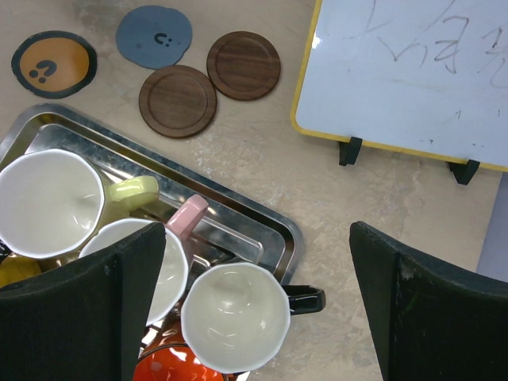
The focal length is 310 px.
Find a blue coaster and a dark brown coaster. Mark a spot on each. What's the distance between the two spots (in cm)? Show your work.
Blue coaster: at (154, 35), depth ≈ 37.5 cm
Dark brown coaster: at (242, 61), depth ≈ 38.0 cm
Offset across the image ≈ 11.1 cm
Depth offset = 38.0 - 37.5 = 0.5 cm
Distance = √(offset across the image² + depth offset²) = √(11.1² + 0.5²) = 11.1 cm
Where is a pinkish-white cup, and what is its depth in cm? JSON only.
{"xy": [173, 274], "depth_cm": 24.4}
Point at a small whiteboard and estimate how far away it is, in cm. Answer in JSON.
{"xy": [405, 75], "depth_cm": 32.8}
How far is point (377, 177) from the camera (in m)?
0.386
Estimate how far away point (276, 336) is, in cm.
24.7
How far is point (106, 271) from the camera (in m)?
0.093
